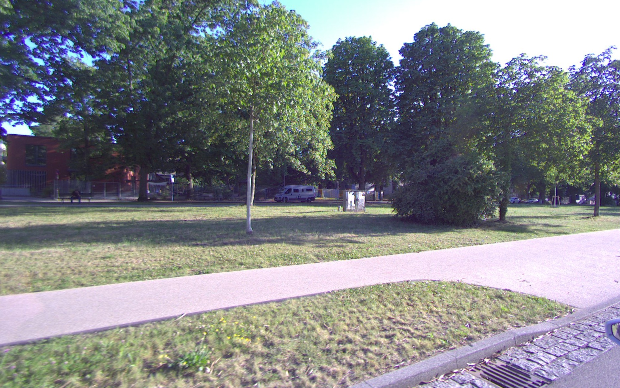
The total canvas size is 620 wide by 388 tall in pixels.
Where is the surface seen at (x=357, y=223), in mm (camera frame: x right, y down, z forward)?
(1588, 930, 11253)

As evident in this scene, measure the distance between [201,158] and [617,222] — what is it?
27200 mm

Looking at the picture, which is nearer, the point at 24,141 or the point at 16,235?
the point at 16,235

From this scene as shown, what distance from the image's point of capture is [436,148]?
14.1 metres

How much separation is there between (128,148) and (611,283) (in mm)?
26302

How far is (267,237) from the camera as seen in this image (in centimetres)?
767

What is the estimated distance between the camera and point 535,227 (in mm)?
12490

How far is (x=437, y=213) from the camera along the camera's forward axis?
13.1m

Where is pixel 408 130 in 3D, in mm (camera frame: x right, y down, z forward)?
(10215, -6781, 33963)

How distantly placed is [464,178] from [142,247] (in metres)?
10.5

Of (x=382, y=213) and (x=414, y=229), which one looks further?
(x=382, y=213)

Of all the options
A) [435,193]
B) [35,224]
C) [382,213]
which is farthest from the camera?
[382,213]

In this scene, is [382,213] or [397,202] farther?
[382,213]

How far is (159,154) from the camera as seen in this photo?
92.0ft

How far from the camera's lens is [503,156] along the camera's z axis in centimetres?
1390

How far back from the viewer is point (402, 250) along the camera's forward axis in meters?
7.82

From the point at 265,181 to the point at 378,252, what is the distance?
49.6 meters

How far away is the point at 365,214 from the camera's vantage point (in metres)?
15.4

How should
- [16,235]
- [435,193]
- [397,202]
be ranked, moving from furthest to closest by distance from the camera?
1. [397,202]
2. [435,193]
3. [16,235]

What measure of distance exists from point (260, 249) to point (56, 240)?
4615 mm

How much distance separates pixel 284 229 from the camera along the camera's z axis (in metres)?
9.41

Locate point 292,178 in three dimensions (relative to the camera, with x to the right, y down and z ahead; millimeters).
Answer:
(-3513, -2969, 54674)

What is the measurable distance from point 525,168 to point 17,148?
3075 inches
